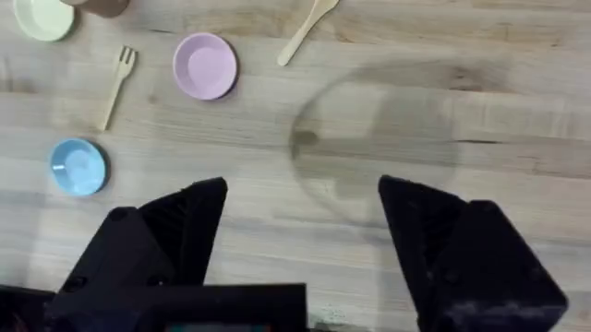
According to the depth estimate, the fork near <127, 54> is 43 cm from the camera.
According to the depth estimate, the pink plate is 41 cm from the camera.
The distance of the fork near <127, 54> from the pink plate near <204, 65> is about 10 cm.
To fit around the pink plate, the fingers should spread 8 cm.
